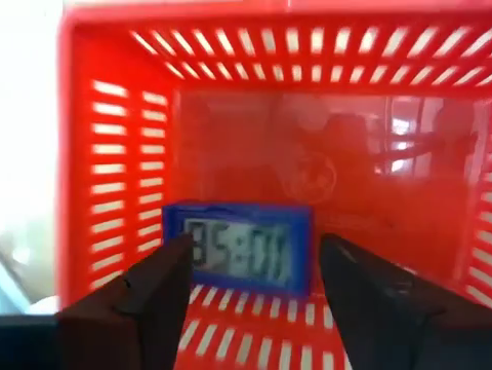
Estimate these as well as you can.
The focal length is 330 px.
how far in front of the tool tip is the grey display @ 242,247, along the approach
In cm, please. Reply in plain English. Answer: 2.4 cm.
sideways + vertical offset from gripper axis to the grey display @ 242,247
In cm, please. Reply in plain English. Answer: Slide 0.5 cm left and 1.4 cm down.
